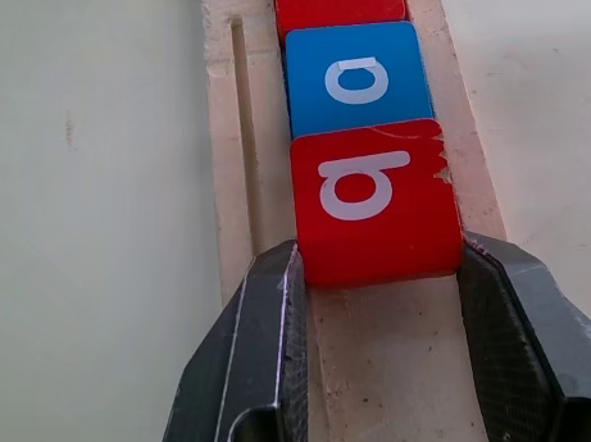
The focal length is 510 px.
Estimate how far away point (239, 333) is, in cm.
6.7
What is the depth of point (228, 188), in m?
0.11
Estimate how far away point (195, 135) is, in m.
0.12
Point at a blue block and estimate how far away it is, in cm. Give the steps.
Position in the image: (357, 74)
Edge pixels: (288, 85), (422, 65)
Apparent size = √((422 − 288)² + (85 − 65)²) = 135 px
Physical size ≈ 2.9 cm
Depth = focal length × physical size / apparent size = 510 × 2.9 / 135 = 11.0 cm
